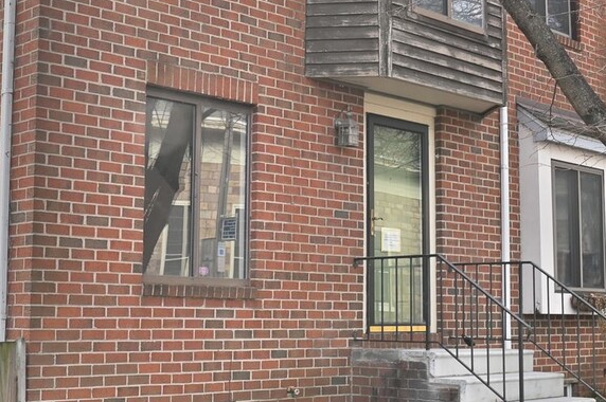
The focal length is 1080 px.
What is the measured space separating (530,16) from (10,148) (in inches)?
157

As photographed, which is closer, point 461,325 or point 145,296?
point 145,296

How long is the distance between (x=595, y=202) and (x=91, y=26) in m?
7.49

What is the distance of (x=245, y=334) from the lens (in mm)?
9331

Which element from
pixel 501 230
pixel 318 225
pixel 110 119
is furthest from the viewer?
pixel 501 230

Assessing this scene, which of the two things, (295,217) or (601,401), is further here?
(601,401)

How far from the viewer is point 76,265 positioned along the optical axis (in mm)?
8180

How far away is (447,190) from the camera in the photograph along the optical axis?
451 inches

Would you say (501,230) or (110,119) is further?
(501,230)

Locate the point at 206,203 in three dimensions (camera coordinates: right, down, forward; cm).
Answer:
(-82, 2, 927)

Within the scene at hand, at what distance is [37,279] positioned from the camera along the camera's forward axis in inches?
312

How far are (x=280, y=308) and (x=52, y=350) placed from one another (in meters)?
2.34

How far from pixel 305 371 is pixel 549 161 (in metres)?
4.38

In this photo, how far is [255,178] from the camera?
9.55 meters

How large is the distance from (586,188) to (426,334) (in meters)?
4.48

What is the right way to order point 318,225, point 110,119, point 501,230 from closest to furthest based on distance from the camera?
point 110,119
point 318,225
point 501,230

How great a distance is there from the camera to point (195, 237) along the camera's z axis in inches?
361

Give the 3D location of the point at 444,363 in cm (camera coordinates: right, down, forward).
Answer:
(125, 144, 960)

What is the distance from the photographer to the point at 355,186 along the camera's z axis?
34.5 feet

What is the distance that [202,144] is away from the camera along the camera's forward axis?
9260 mm

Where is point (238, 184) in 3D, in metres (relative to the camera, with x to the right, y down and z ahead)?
(-0.56, -0.15, 9.53)

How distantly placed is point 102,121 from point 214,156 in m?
1.22

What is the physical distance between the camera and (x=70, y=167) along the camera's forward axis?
8.20 m
